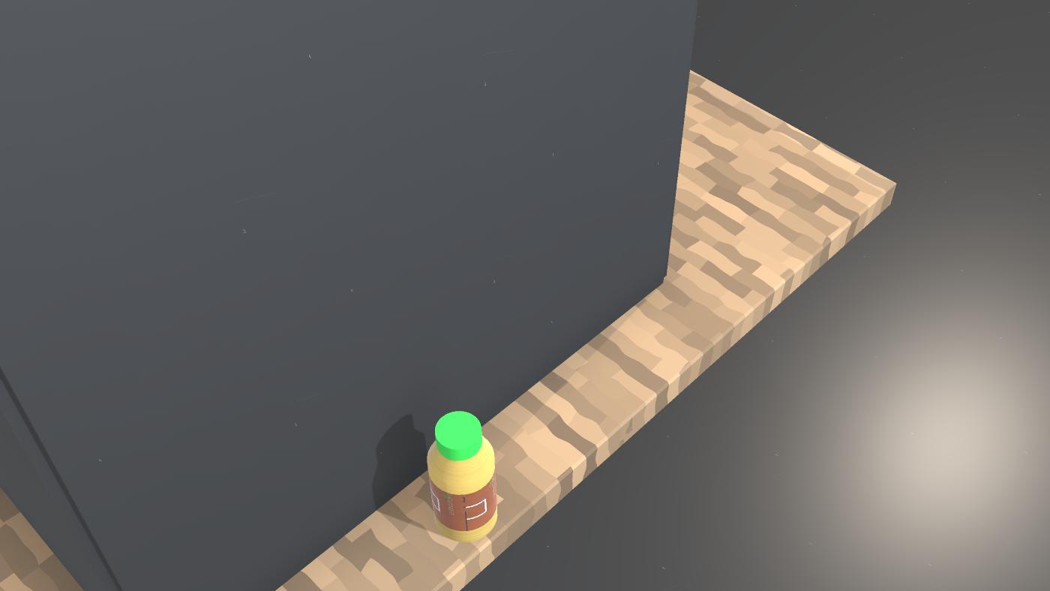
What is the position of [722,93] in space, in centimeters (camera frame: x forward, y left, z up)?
(114.8, -19.1, 19.6)

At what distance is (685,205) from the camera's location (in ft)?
3.43

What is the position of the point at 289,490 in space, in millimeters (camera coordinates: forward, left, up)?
(747, 148, -123)

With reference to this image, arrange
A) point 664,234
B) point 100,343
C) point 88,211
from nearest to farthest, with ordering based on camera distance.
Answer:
point 88,211
point 100,343
point 664,234

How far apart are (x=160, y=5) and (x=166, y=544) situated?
335mm

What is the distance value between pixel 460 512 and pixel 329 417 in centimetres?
12.1

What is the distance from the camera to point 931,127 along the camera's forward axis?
7.428 ft

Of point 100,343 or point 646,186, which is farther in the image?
point 646,186

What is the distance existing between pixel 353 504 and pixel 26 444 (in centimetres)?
28.4

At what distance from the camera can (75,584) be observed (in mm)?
806

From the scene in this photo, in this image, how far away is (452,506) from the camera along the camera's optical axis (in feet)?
2.59

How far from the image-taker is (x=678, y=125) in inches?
33.68

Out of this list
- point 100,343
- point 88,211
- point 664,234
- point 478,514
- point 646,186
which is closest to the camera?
point 88,211

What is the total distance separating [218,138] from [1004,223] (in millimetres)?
1834

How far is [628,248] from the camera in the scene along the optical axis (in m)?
0.91

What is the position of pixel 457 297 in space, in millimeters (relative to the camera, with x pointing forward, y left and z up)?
(766, 43, -1)

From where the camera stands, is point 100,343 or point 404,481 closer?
point 100,343

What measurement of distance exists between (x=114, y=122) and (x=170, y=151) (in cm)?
3.5

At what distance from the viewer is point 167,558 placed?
69.2cm

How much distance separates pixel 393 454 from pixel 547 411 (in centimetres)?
13.7

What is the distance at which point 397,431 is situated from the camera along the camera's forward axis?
2.637 feet

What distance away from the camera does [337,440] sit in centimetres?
75.6

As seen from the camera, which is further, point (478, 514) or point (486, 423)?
point (486, 423)
